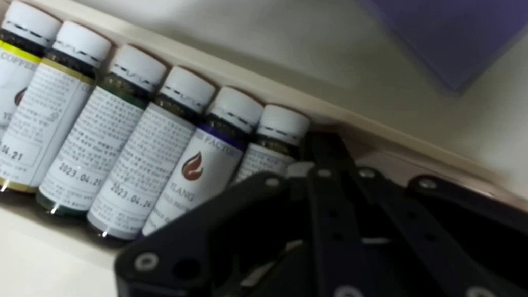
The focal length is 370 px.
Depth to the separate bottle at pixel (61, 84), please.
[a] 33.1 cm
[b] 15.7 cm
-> [b]
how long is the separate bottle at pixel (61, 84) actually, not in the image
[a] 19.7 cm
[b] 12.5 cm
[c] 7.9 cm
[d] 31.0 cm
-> [c]
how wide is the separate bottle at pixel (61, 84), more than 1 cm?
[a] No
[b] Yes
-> [b]
